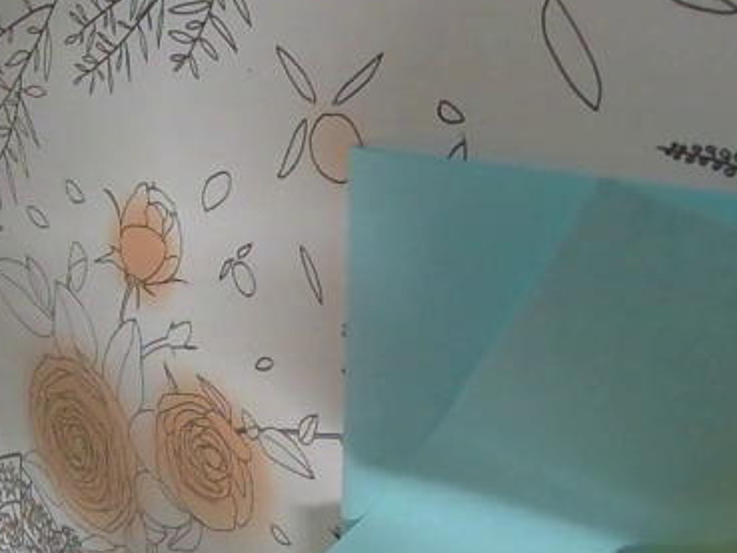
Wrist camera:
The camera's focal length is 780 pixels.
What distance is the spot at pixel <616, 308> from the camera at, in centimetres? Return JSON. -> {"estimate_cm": 8.1}
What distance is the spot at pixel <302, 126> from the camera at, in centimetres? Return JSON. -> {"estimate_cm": 10.7}
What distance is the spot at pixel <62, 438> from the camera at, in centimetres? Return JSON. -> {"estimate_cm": 17.0}
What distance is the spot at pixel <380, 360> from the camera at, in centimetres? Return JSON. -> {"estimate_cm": 10.6}
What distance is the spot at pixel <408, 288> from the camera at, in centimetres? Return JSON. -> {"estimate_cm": 10.0}
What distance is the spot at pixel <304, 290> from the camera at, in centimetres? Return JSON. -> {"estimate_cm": 11.3}
